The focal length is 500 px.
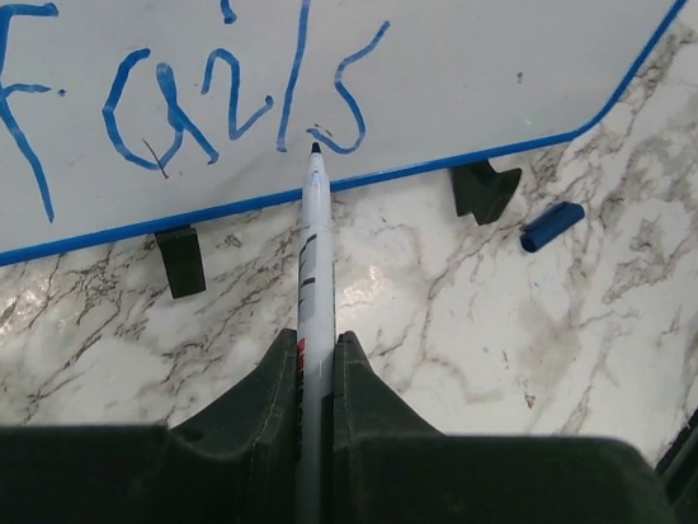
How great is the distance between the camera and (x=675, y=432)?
0.327 m

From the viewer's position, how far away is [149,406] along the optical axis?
0.192m

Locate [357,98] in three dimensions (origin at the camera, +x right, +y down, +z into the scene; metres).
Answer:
(0.003, -0.056, 0.172)

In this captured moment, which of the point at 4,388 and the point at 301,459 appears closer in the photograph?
the point at 301,459

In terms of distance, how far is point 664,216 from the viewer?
1.074 ft

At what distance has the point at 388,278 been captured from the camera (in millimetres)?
239

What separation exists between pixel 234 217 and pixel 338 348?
0.104 m

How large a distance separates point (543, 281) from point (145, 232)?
0.211 metres

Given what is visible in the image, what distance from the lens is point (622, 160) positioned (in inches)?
12.27

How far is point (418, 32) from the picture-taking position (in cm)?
16.4

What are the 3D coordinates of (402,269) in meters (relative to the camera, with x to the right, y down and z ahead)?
(0.026, 0.004, 0.243)

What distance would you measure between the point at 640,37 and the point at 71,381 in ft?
0.870

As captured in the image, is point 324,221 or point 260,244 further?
point 260,244

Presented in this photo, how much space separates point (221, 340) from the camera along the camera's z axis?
0.205 meters

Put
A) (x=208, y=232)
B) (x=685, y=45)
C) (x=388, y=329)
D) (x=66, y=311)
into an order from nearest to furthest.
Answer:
(x=66, y=311)
(x=208, y=232)
(x=388, y=329)
(x=685, y=45)

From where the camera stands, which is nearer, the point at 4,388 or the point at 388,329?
the point at 4,388

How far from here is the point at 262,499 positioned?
0.235ft

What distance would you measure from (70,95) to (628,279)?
312 millimetres

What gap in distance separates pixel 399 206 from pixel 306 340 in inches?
5.21

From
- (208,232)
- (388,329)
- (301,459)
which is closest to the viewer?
(301,459)

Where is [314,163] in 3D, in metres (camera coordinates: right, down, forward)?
(-0.011, -0.029, 0.150)

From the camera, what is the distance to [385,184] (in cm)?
24.0

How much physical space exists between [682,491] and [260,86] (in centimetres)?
36.9
